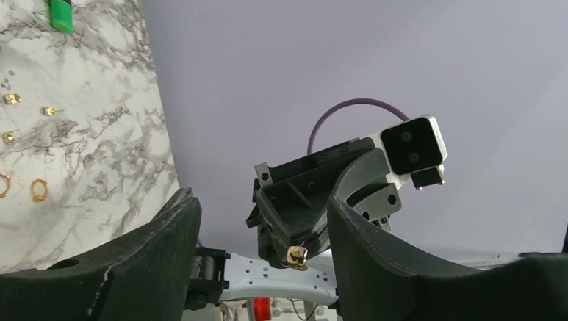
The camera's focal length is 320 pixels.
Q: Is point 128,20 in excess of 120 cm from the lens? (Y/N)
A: N
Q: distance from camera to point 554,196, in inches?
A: roughly 30.0 in
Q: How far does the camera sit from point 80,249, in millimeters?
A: roughly 392 mm
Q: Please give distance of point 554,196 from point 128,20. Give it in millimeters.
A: roughly 1009 mm
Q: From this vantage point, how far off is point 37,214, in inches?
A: roughly 13.1 in
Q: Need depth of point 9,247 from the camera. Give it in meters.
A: roughly 0.297 m
